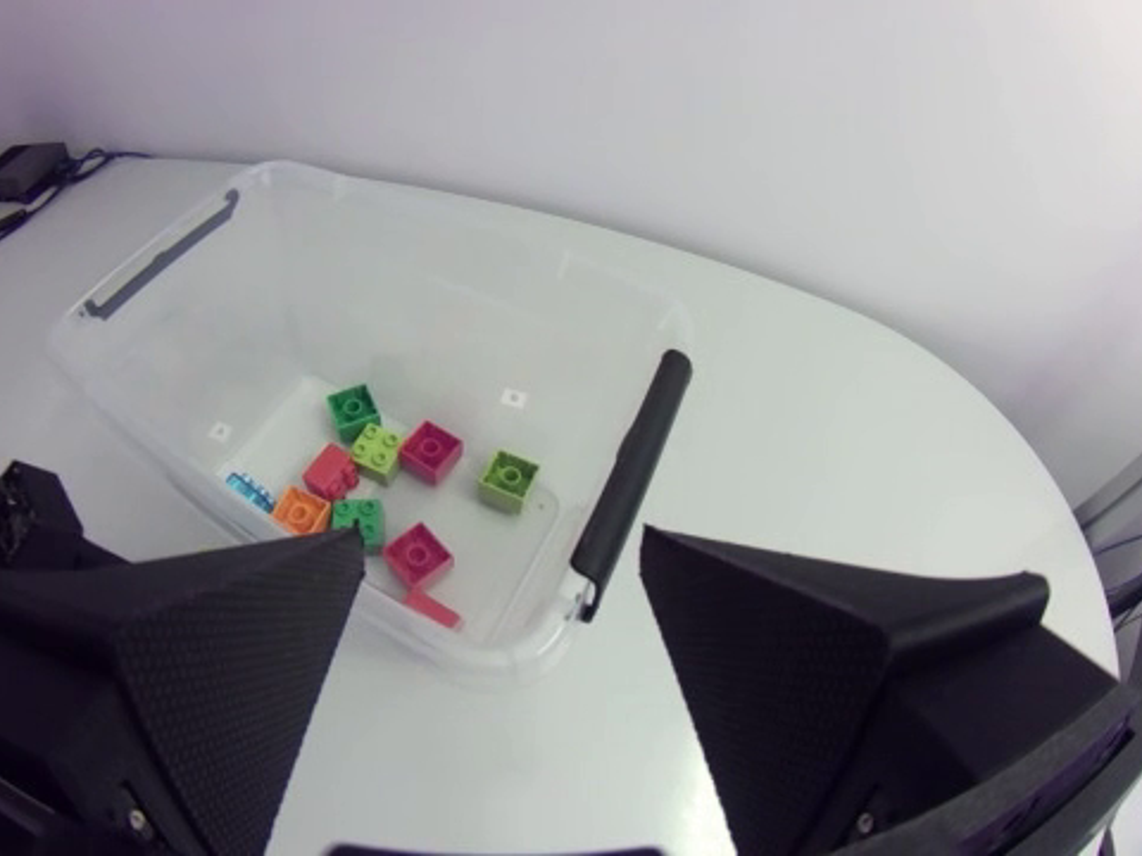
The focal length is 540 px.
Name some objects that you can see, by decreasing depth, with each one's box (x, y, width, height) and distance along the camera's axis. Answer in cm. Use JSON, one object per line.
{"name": "green toy block", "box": [326, 385, 55, 57], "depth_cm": 38.3}
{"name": "red toy block", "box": [400, 421, 62, 64], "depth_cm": 37.1}
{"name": "green toy block", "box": [352, 423, 50, 62], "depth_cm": 35.7}
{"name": "green toy block", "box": [478, 449, 60, 65], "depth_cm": 35.0}
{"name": "clear plastic storage box", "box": [50, 162, 640, 513], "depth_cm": 34.3}
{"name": "red toy block", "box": [302, 445, 57, 57], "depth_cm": 33.3}
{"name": "green toy block", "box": [331, 499, 54, 55], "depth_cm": 32.7}
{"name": "red toy block", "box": [271, 487, 60, 48], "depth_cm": 32.6}
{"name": "red toy block", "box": [383, 523, 71, 67], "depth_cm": 31.8}

